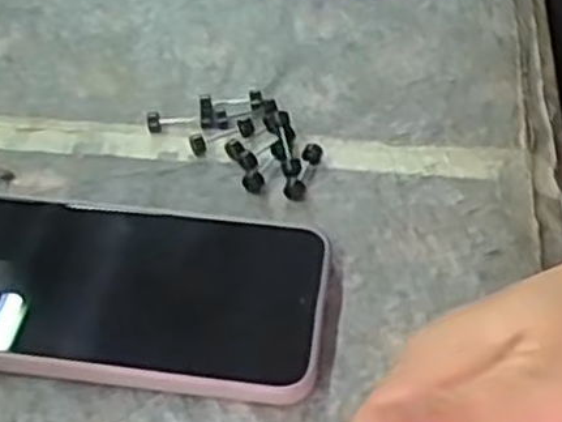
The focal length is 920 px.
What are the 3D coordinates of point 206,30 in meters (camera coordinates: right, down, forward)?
(-0.039, -0.094, 0.479)

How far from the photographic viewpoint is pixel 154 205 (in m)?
0.392

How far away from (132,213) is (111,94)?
0.282ft

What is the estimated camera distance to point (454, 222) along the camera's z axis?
1.269 feet

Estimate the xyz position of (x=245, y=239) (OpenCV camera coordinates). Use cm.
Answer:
(-1.4, 1.1, 37.4)

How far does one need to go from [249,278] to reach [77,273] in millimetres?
67

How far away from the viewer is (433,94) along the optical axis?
0.440 m

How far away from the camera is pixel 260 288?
35.7 cm

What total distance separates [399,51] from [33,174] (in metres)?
0.189

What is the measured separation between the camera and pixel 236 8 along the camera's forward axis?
490 mm

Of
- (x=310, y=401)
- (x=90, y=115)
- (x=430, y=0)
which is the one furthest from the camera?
(x=430, y=0)

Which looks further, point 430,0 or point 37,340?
point 430,0

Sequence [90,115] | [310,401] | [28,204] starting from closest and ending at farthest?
[310,401], [28,204], [90,115]

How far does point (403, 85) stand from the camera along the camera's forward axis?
17.45 inches

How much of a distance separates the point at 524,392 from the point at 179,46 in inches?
11.64

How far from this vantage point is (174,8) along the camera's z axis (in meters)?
0.493

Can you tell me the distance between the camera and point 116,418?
0.334 meters

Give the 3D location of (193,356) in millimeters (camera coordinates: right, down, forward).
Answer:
(-31, 51, 336)

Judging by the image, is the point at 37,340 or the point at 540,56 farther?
the point at 540,56

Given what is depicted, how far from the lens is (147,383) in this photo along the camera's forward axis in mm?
333

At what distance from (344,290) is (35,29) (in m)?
0.234

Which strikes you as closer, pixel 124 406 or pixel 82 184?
pixel 124 406

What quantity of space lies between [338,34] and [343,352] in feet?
0.625
